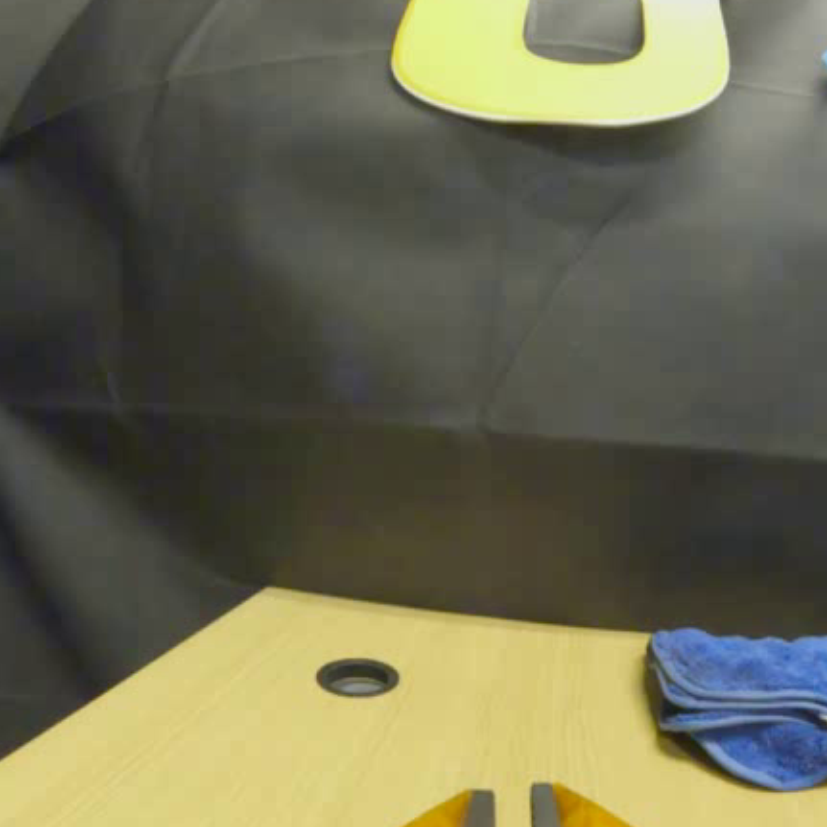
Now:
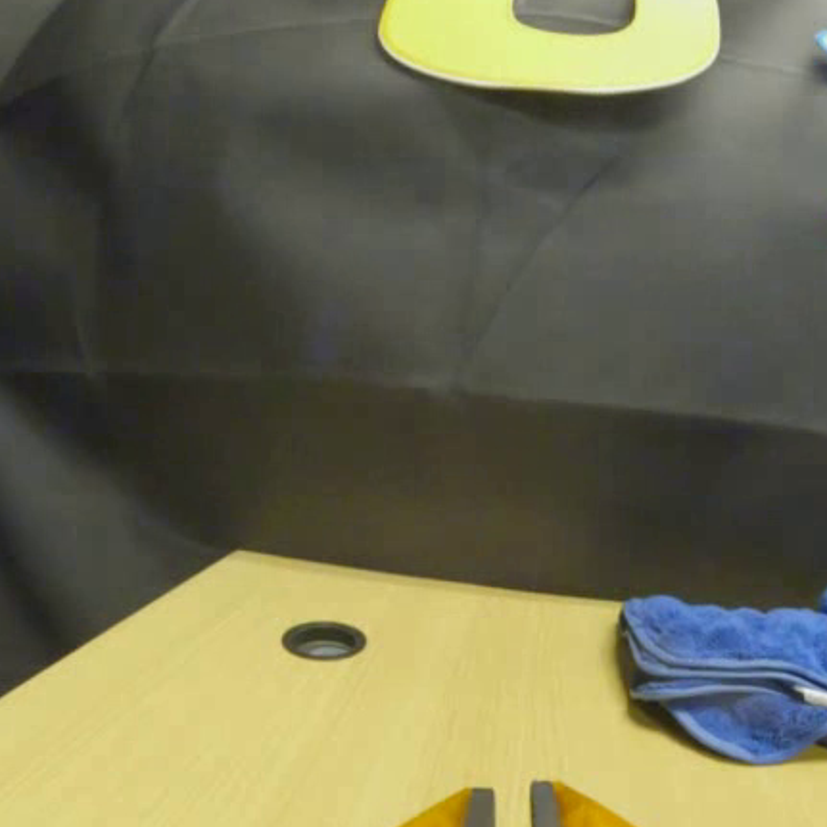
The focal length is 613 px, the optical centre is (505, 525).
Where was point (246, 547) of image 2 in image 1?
[277, 584]
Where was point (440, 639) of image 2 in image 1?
[471, 675]
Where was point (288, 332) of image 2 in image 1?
[314, 371]
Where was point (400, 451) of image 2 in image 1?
[427, 488]
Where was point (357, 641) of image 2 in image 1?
[390, 677]
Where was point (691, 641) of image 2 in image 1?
[718, 674]
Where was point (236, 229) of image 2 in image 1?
[259, 267]
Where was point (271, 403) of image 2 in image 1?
[299, 441]
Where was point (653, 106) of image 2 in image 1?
[667, 135]
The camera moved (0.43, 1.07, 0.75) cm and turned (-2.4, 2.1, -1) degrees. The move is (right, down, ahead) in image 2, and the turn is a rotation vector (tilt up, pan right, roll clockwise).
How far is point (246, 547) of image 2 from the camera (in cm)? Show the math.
Same point in image 1: (277, 584)
Lens distortion: too large to triangulate
Estimated depth ~ 56.3 cm
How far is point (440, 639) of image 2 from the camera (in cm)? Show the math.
Same point in image 1: (471, 675)
Lens distortion: too large to triangulate
Estimated depth ~ 44.3 cm
